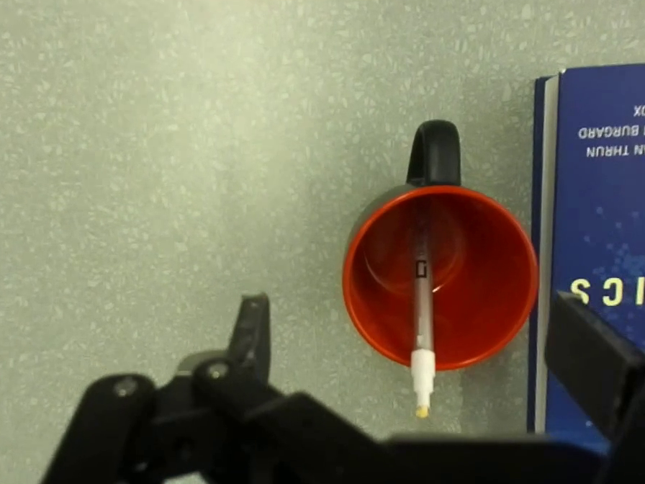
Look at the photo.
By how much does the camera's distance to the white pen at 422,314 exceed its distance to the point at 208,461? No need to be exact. 14 cm.
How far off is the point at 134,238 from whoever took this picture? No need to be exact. 33 cm.
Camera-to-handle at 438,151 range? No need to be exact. 25 cm.
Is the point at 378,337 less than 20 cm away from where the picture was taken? No.
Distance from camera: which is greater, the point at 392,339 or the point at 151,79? The point at 151,79.
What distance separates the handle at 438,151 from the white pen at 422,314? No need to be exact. 8 cm.
